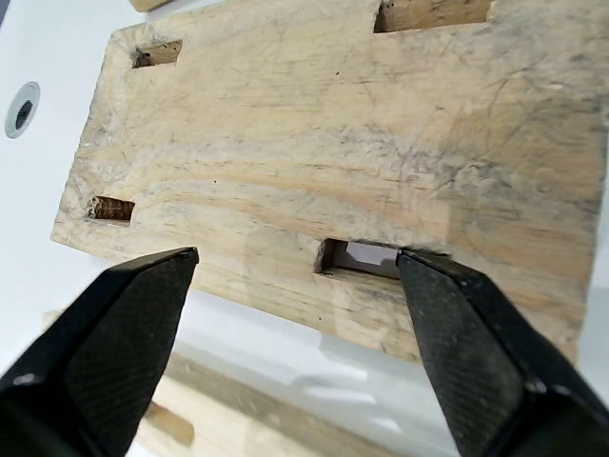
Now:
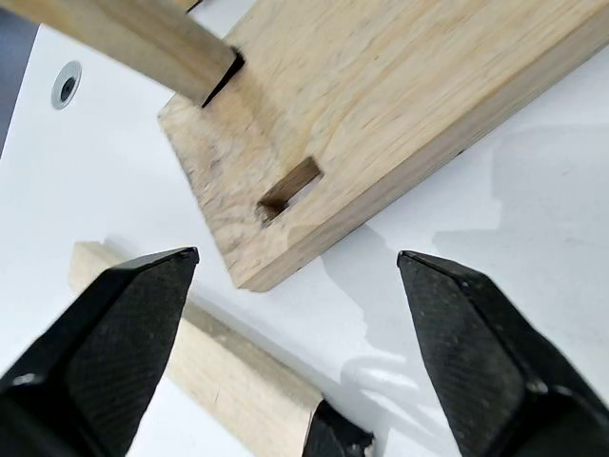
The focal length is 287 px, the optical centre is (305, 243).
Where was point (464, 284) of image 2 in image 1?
on the gripper
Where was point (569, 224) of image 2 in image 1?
out of view
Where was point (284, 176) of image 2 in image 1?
moved
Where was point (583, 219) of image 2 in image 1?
out of view
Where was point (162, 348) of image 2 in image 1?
on the gripper
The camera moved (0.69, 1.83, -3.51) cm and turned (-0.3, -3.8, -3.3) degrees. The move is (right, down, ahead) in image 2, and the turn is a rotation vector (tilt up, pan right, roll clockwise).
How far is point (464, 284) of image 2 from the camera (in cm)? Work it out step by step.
In image 1: it moves with the camera, so can't triangulate
Estimated depth ≈ 6.5 cm
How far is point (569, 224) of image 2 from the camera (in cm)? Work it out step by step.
In image 1: out of view, so can't triangulate
Estimated depth ≈ 10.8 cm
